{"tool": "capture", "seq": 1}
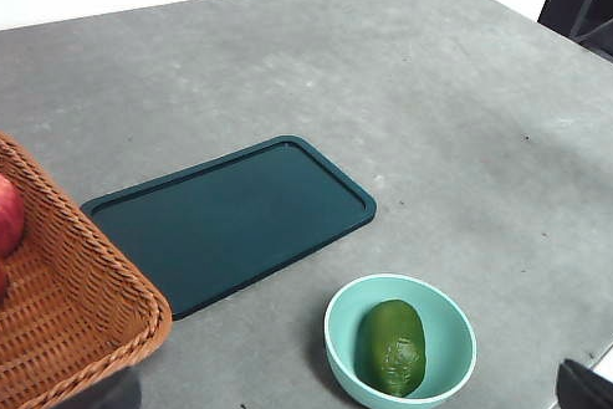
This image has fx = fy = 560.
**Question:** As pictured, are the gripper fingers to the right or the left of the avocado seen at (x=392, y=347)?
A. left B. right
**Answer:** A

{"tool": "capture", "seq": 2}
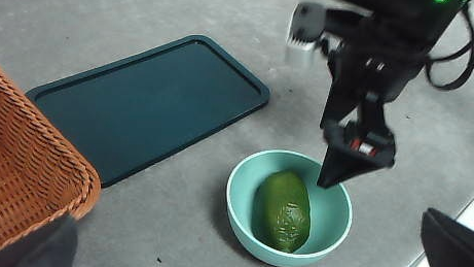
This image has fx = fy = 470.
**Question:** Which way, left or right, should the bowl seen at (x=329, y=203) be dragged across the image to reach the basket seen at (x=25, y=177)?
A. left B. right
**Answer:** A

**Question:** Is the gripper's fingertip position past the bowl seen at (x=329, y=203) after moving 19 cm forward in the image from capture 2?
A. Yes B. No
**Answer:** B

